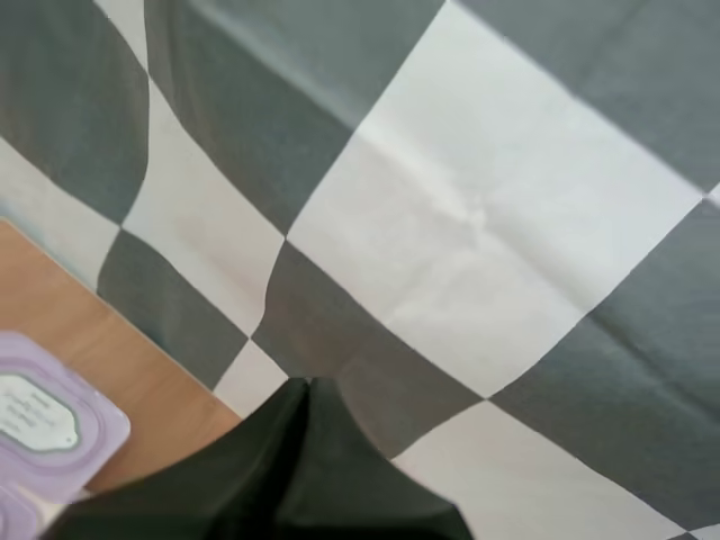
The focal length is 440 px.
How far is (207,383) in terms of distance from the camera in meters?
0.427

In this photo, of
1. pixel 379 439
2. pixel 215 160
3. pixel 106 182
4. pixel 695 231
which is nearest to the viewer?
pixel 695 231

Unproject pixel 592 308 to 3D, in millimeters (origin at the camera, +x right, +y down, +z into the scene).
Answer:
(118, 18, 223)

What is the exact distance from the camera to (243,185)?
274mm

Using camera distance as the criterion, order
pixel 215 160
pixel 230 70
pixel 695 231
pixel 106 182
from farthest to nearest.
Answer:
pixel 106 182
pixel 215 160
pixel 230 70
pixel 695 231

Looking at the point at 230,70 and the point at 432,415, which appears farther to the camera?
the point at 432,415

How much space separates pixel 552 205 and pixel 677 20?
8.9 cm

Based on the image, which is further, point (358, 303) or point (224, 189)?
point (224, 189)

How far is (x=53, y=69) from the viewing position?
34.0 cm

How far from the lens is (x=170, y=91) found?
0.285 metres

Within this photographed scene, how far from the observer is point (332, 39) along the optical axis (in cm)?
22.4

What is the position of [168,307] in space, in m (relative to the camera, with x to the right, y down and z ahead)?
(-0.185, 0.032, 0.413)

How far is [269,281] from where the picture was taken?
313 millimetres

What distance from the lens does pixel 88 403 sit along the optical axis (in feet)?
0.989

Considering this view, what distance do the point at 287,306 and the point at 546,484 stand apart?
215 millimetres

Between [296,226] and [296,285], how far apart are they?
4.7 cm

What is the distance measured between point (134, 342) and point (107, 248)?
0.307ft

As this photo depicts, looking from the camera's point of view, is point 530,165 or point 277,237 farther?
point 277,237

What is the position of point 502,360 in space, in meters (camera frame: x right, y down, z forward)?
(0.080, 0.049, 0.249)

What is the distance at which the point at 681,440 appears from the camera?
0.772 ft

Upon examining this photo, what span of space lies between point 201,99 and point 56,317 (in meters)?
0.267

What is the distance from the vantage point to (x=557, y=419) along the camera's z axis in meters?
0.255

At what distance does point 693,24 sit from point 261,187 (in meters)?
0.224
